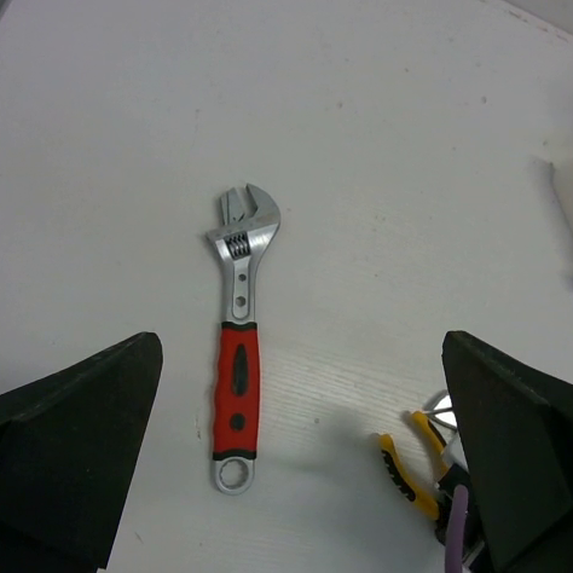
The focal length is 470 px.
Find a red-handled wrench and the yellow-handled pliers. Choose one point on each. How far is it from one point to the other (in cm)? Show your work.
Red-handled wrench: at (252, 221), depth ~ 40.4 cm
Yellow-handled pliers: at (424, 499), depth ~ 39.2 cm
Offset in the image plane ~ 27.5 cm
Depth offset = 40.4 - 39.2 = 1.2 cm
Distance = sqrt(offset in the image plane**2 + depth offset**2) = sqrt(27.5**2 + 1.2**2) = 27.5 cm
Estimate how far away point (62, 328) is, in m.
0.36
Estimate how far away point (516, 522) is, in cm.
9.6
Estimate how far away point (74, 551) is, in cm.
9.8
